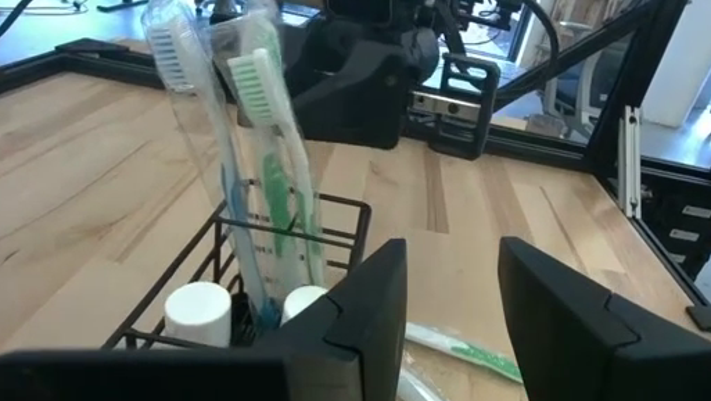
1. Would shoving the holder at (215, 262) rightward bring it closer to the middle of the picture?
yes
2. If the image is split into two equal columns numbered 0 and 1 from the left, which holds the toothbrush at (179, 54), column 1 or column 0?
column 0
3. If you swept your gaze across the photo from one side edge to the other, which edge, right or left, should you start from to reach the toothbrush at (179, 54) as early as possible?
left
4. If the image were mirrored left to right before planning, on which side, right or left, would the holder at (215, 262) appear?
right
